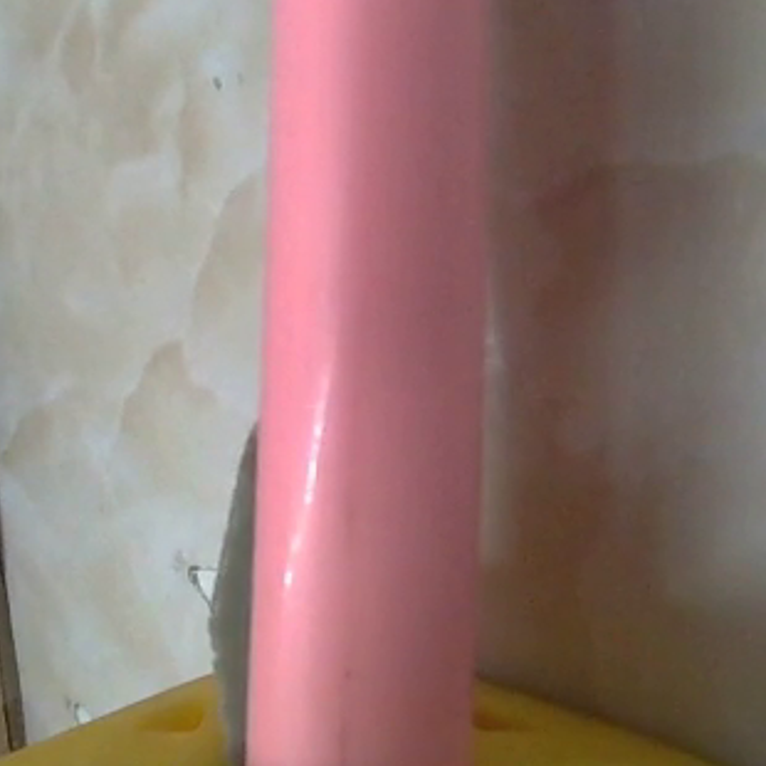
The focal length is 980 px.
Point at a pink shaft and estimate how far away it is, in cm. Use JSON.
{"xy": [369, 495], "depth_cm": 5.4}
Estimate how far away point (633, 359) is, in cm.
7.0
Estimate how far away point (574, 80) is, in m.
0.069
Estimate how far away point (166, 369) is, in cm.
11.5
